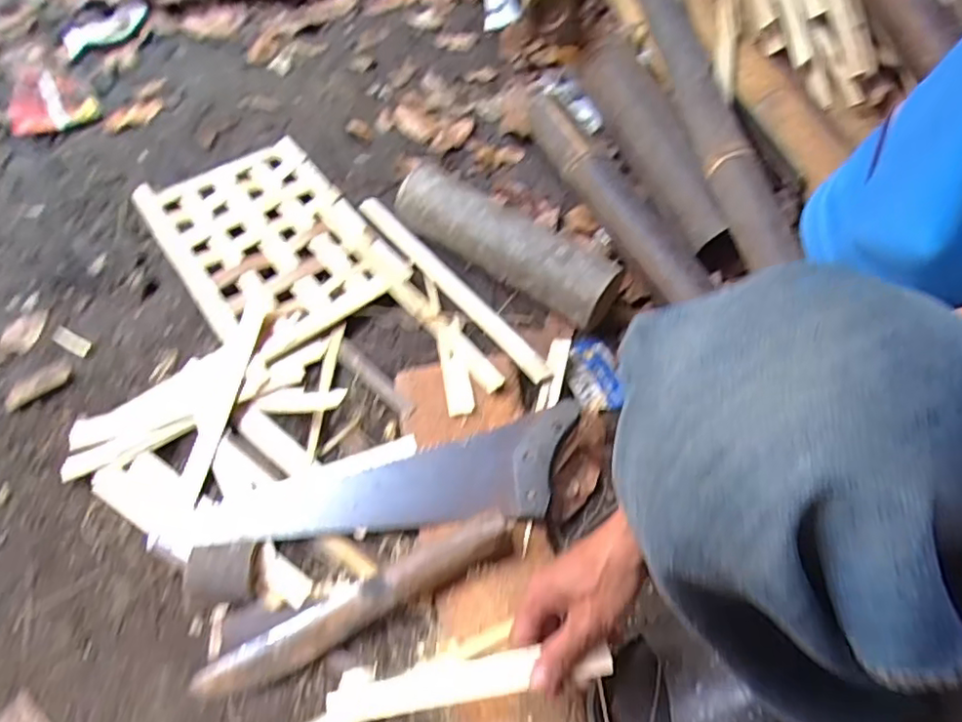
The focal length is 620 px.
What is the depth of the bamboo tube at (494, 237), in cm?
75.6
